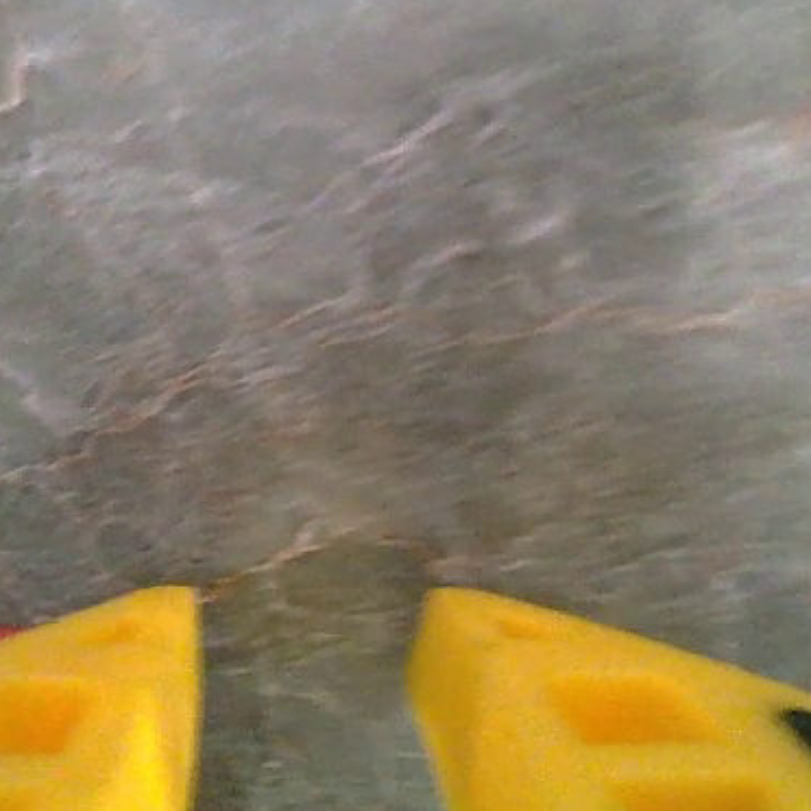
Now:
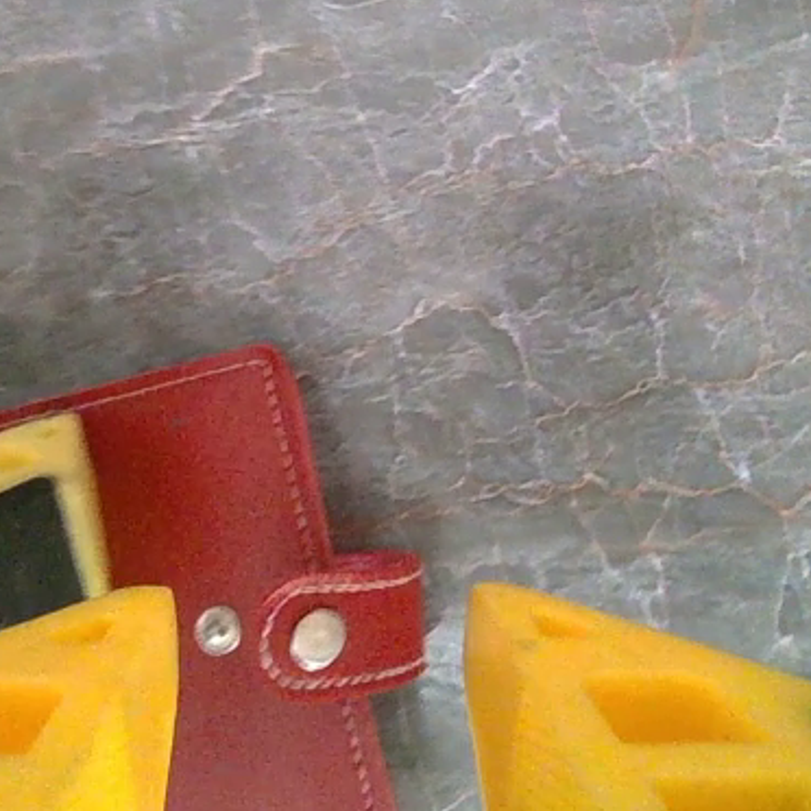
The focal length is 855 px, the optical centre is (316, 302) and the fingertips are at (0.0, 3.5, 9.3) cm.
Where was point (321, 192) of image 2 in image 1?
[134, 322]
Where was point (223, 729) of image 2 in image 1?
out of view
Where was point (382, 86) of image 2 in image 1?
[240, 138]
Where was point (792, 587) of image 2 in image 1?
out of view
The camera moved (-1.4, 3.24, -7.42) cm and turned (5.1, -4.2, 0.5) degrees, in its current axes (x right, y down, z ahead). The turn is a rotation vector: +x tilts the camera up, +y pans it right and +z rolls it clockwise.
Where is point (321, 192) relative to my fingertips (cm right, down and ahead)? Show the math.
Same point in image 1: (134, 322)
Lens distortion: small
With the camera's turn undone = (134, 322) rotated by (-5.1, 4.2, -0.5) degrees = (198, 399)
Disparity in y = 399 − 192 = 207 px
Pixels from centre = 399 − 302 = 97 px
Depth = (focal length × move down − pixels from centre × move ahead) / disparity = (855 × 3.24 − 97 × (-7.42)) / 207 = (2770.2 − (-719.74)) / 207 = 3489.94 / 207 = 16.9 cm
Right of the camera = (x − centre x) × depth / focal length = (321 − 316) × 16.9 / 855 = 0.1 cm
Down from the camera = (y − centre y) × depth / focal length = (192 − 302) × 16.9 / 855 = -2.2 cm
From the fingertips = (right, down, depth) − fingertips = (0.1, -2.2, 16.9) − (0.0, 3.5, 9.3) = (0.1, -5.7, 7.6) cm
Between the fingers? no
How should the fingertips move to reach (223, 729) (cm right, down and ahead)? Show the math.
Same point in image 1: out of view, so can't triangulate
Estimated depth ≈ 17.1 cm
Right of the camera = (x − centre x) × depth / focal length = (223 − 316) × 17.1 / 855 = -1.9 cm
Down from the camera = (y − centre y) × depth / focal length = (729 − 302) × 17.1 / 855 = 8.5 cm
From the fingertips = (right, down, depth) − fingertips = (-1.9, 8.5, 17.1) − (0.0, 3.5, 9.3) = (-1.9, 5.0, 7.8) cm
Between the fingers? no
